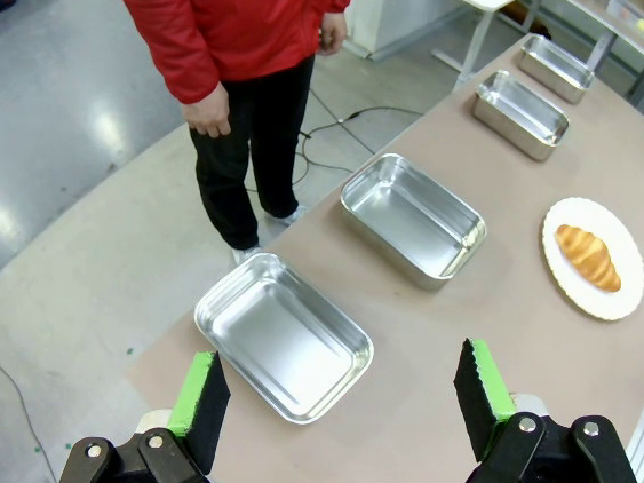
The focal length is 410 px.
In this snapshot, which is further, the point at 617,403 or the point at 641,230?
the point at 641,230

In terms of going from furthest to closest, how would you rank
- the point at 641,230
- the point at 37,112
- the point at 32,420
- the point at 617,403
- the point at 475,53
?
the point at 37,112 > the point at 475,53 > the point at 32,420 > the point at 641,230 > the point at 617,403

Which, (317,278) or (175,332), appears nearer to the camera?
(175,332)

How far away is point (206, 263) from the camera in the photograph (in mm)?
1512

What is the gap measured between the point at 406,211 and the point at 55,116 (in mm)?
2095

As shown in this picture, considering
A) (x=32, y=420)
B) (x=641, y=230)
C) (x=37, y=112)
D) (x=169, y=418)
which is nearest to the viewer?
(x=169, y=418)

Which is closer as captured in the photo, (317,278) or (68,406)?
(317,278)

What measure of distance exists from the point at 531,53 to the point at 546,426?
3.363ft

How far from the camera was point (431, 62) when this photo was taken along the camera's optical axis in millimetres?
2209

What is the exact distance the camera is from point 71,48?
7.029 ft

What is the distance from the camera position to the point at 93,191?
163.7cm

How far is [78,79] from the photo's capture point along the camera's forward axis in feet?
6.524

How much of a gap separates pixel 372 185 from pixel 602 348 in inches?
17.05

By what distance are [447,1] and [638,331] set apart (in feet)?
7.888

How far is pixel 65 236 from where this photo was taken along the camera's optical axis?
1522 millimetres

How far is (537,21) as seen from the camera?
261.2cm

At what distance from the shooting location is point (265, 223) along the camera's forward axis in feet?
5.203

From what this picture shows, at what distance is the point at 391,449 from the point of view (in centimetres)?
43.5

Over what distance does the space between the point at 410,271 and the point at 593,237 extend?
0.316m

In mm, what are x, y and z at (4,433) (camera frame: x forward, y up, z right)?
(1087, -706, -1170)

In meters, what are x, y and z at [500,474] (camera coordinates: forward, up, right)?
(0.073, -0.049, 0.038)

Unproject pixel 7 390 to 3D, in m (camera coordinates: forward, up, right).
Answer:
(1.174, -0.562, -1.186)

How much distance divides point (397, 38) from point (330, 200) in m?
1.953
